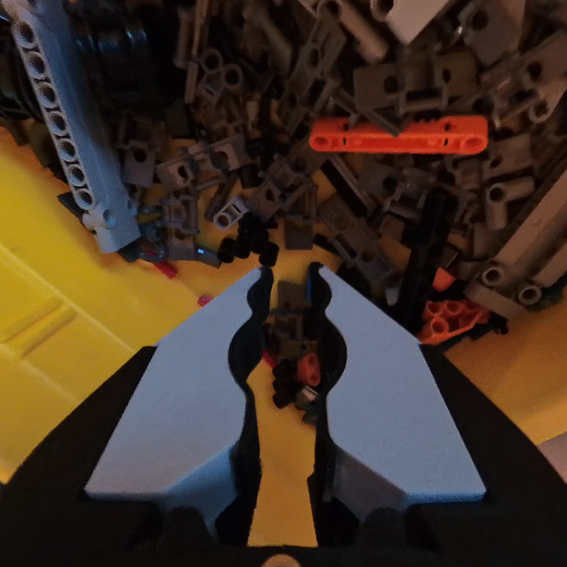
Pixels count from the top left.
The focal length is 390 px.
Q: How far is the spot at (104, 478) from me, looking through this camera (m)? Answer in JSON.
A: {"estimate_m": 0.065}
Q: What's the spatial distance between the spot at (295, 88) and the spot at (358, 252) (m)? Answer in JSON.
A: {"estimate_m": 0.061}
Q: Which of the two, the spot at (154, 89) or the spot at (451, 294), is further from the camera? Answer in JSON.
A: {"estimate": "spot at (451, 294)"}
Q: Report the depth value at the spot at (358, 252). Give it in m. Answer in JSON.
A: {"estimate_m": 0.154}
